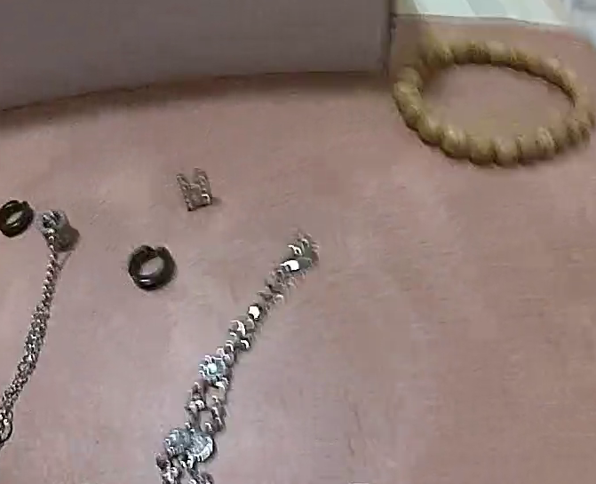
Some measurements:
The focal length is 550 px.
Estimate how far from the lens pixel 298,374 is.
A) 13.9 centimetres B) 5.9 centimetres C) 9.1 centimetres D) 21.2 centimetres
Answer:
A
How far is pixel 440,365 to pixel 298,374?
A) 3.8 centimetres B) 6.0 centimetres
Answer:
A
Please tell me the depth of pixel 515,218 as seen from the camera.
A) 16.6 centimetres B) 11.8 centimetres
Answer:
A
I need to know which of pixel 95,153 and pixel 337,446 is farther from the camera.
A) pixel 337,446 B) pixel 95,153
Answer:
B
Looking at this photo, what's the depth of pixel 210,456?
A) 12.7 centimetres B) 7.5 centimetres C) 2.6 centimetres D) 4.4 centimetres
Answer:
A
